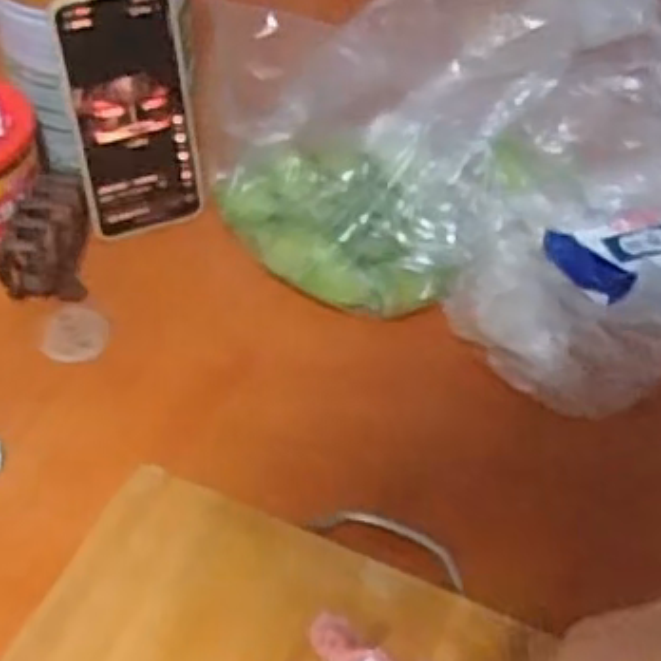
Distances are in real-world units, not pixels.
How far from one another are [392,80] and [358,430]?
0.773 feet

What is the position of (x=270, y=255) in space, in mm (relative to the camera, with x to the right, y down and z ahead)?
(-39, -48, 680)

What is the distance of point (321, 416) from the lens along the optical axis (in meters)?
0.61

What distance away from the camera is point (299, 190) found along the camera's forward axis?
2.264ft

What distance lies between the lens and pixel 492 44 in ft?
2.05

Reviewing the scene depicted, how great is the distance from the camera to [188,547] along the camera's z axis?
0.54 metres

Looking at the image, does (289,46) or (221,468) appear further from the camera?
(289,46)

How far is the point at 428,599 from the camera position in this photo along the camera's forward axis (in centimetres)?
53.1

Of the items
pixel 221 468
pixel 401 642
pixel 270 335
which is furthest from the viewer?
pixel 270 335

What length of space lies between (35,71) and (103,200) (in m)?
0.09

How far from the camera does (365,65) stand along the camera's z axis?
0.68 meters

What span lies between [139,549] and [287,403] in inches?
4.95

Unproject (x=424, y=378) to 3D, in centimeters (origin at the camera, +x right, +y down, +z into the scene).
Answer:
(5.4, 2.8, 61.8)

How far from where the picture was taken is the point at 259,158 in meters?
0.71

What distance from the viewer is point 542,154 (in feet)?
2.16

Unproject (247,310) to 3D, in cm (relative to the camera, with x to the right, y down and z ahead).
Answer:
(-5.2, -1.3, 66.6)

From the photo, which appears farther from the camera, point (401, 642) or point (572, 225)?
point (572, 225)

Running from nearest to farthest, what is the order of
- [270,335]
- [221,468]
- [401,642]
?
1. [401,642]
2. [221,468]
3. [270,335]

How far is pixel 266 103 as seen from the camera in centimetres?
69.8

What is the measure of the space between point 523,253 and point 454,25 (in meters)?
0.15

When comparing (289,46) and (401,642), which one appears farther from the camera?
(289,46)

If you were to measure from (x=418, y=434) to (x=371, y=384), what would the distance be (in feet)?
0.14

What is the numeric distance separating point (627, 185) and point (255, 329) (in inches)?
9.65
